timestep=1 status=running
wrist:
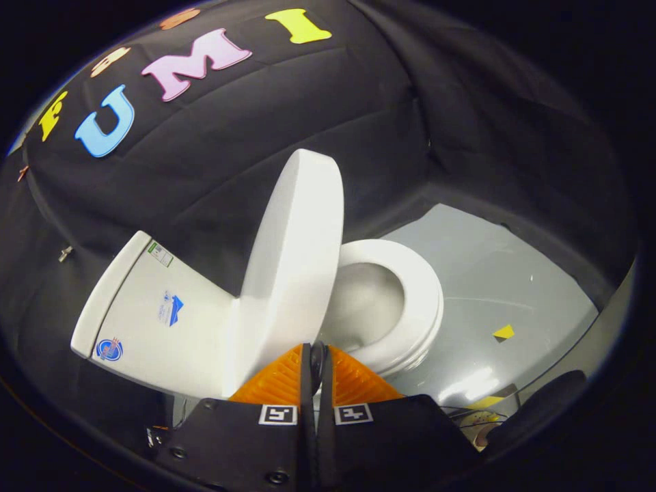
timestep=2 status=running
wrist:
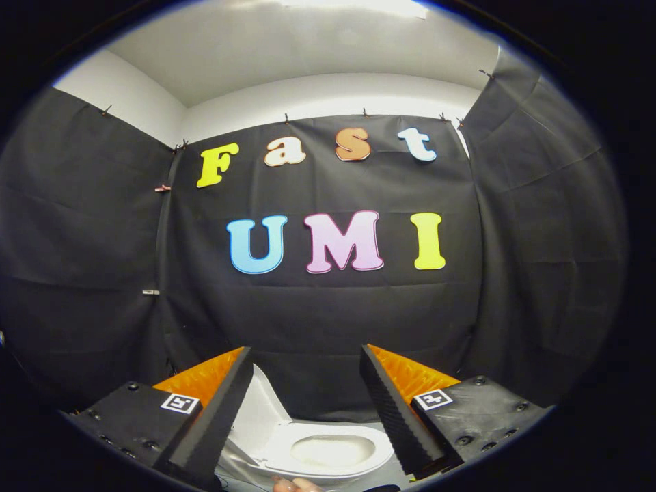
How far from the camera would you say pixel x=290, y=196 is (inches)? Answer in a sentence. From the lens, pixel x=290, y=196 is about 43.3 inches away.
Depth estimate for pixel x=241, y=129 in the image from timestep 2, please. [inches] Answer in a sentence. Judging by eye, pixel x=241, y=129 in the image from timestep 2 is 53.1 inches from the camera.
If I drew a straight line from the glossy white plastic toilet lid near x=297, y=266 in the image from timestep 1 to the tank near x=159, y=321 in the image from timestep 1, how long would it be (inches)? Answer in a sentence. distance from the glossy white plastic toilet lid near x=297, y=266 in the image from timestep 1 to the tank near x=159, y=321 in the image from timestep 1 is roughly 13.7 inches
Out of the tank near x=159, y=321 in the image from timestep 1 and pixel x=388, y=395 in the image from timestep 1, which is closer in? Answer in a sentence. Measured from the camera, the closer of the tank near x=159, y=321 in the image from timestep 1 and pixel x=388, y=395 in the image from timestep 1 is pixel x=388, y=395 in the image from timestep 1.
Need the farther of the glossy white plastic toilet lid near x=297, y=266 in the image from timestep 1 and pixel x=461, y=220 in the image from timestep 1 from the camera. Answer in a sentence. Between the glossy white plastic toilet lid near x=297, y=266 in the image from timestep 1 and pixel x=461, y=220 in the image from timestep 1, the more distant from the lens is pixel x=461, y=220 in the image from timestep 1.
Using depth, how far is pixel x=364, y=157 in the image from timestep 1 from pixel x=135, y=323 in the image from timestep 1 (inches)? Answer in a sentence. The distance separating pixel x=364, y=157 in the image from timestep 1 and pixel x=135, y=323 in the image from timestep 1 is roughly 35.0 inches.
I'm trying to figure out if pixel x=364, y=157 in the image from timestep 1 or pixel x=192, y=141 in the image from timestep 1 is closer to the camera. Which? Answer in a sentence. Depth-wise, of pixel x=364, y=157 in the image from timestep 1 and pixel x=192, y=141 in the image from timestep 1, the nearer is pixel x=192, y=141 in the image from timestep 1.
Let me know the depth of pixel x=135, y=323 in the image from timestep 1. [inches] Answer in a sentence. The distance between the lens and pixel x=135, y=323 in the image from timestep 1 is 9.5 inches.
